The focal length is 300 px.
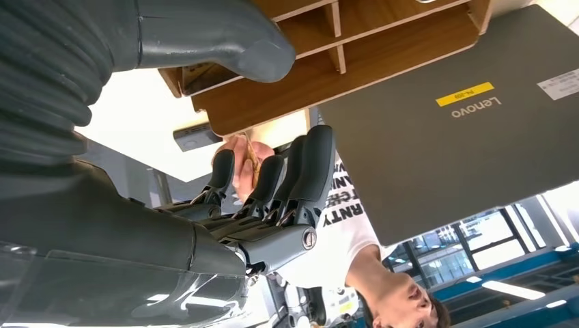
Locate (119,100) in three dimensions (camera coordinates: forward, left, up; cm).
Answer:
(34.4, 19.8, 7.9)

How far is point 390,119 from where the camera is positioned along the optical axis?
0.36 metres

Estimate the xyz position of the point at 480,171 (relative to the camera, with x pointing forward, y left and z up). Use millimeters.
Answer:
(315, -207, -5)

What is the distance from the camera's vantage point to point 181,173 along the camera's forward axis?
57.4 cm

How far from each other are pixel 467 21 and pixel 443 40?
0.02m

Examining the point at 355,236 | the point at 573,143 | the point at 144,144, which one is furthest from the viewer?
the point at 355,236

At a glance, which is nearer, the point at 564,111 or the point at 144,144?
the point at 564,111

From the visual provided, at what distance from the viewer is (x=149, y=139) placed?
0.43 m

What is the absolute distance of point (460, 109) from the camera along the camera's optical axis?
1.157ft

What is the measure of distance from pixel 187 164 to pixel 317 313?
1.61 meters

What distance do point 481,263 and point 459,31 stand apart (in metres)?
6.08

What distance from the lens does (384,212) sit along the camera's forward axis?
1.022 feet

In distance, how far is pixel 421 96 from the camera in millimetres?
372

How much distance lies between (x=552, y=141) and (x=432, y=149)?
123mm

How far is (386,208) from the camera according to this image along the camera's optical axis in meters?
0.31

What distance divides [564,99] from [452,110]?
0.392 ft

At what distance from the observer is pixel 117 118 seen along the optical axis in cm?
37.0

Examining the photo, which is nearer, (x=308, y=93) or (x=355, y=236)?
(x=308, y=93)

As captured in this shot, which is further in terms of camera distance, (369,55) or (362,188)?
(362,188)

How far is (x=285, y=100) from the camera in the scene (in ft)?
0.64

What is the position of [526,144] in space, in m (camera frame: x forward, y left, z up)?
(0.319, -0.260, 0.025)

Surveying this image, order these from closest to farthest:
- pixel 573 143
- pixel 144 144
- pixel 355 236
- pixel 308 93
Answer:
1. pixel 308 93
2. pixel 573 143
3. pixel 144 144
4. pixel 355 236

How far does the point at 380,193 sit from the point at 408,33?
6.89 inches
